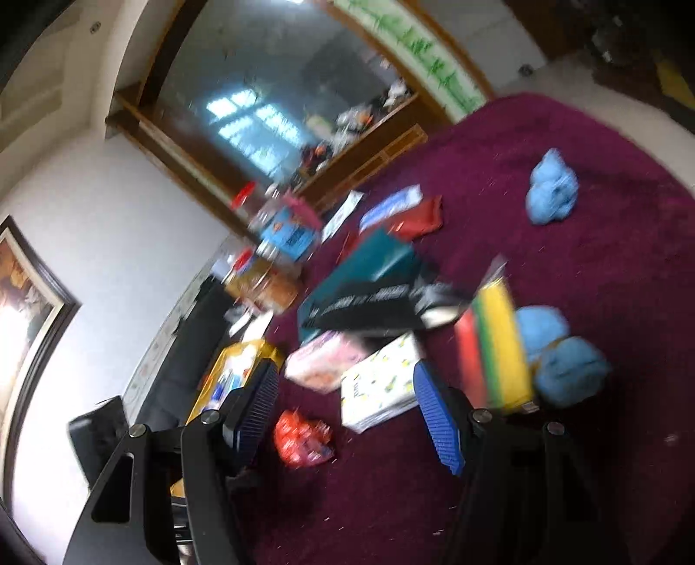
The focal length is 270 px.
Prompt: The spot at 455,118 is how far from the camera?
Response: Depth: 95.7 centimeters.

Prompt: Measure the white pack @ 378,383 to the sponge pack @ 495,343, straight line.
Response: approx 9.4 centimeters

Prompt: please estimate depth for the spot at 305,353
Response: Approximately 23.7 centimeters.

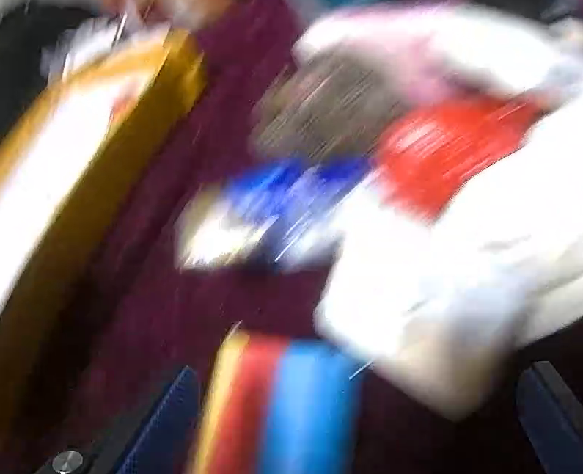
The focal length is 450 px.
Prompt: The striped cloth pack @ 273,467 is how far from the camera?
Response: Depth: 12.9 centimeters.

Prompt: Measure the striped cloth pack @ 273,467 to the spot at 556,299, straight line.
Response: approx 10.3 centimeters

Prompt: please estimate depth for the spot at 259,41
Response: Approximately 35.1 centimeters.

